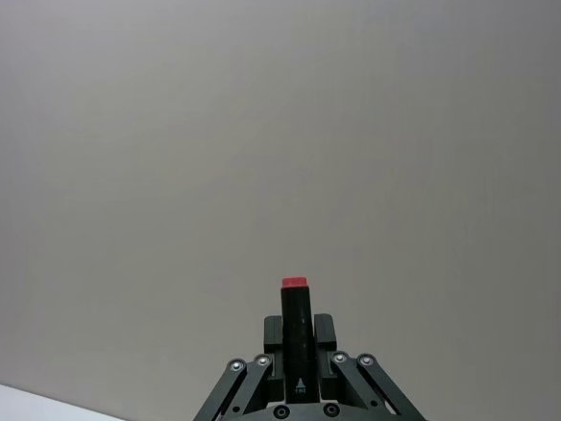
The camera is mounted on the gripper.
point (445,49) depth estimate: 291 mm
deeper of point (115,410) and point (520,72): Point (115,410)
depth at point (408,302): 331 mm
